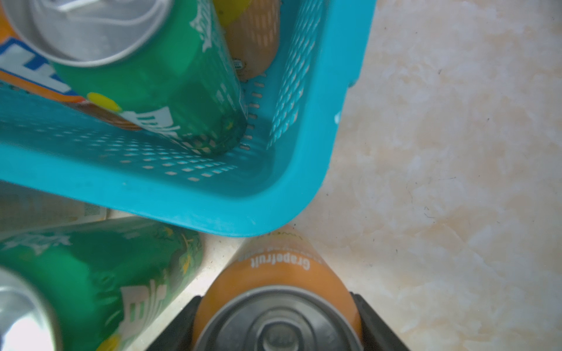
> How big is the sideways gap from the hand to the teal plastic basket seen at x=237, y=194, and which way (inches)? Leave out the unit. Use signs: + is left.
0.6
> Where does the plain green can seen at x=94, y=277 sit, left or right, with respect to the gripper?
left
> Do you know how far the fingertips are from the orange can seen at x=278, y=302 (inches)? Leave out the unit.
1.3
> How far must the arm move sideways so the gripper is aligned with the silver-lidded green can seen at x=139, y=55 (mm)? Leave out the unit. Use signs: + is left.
44
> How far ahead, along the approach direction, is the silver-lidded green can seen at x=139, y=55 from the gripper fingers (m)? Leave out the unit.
0.009
